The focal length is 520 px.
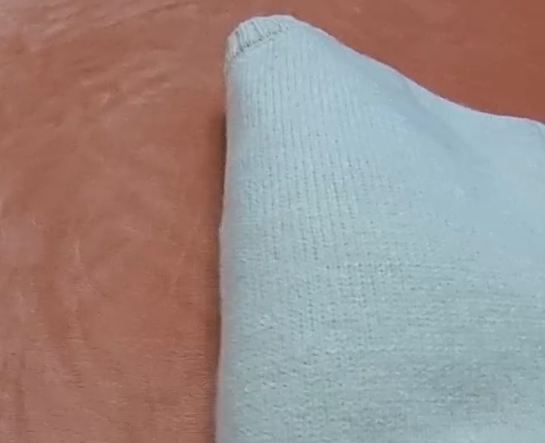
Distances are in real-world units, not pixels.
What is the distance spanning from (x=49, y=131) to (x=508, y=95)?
1.069 feet

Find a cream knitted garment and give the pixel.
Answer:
(429,323)

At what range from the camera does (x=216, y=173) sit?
0.872ft

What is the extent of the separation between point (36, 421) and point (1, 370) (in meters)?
0.029

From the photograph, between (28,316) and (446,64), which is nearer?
(28,316)

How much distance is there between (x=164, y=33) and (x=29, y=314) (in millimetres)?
211

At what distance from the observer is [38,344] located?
0.675 ft

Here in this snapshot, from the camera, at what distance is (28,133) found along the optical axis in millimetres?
274

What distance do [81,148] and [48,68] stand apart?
0.085m

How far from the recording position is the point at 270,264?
17.9cm

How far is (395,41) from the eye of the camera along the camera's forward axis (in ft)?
1.251

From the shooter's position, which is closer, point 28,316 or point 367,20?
point 28,316

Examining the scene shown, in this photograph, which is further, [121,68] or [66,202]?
[121,68]

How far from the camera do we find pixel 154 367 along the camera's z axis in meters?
0.206

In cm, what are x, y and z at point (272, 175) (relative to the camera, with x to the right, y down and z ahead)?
(0.0, -1.8, 19.7)

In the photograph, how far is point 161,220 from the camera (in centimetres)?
24.6

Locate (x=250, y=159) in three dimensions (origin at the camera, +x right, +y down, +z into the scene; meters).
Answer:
(-0.009, -0.025, 0.206)

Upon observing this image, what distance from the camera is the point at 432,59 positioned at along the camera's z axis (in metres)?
0.377
